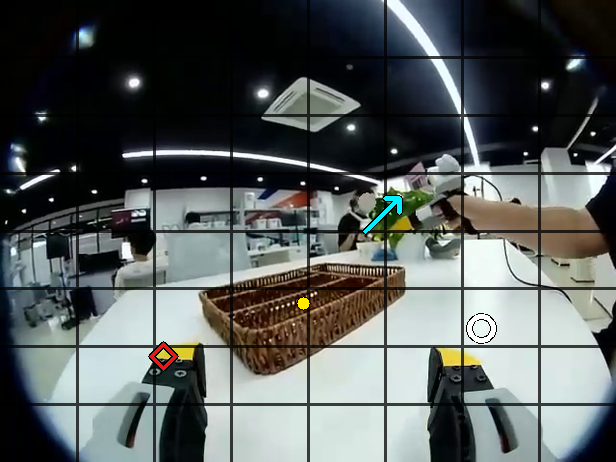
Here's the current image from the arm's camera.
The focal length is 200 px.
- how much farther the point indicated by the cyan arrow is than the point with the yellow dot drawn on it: 0.45 m.
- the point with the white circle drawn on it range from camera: 0.18 m.
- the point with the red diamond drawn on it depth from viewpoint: 0.07 m.
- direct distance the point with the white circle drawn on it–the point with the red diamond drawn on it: 0.31 m.
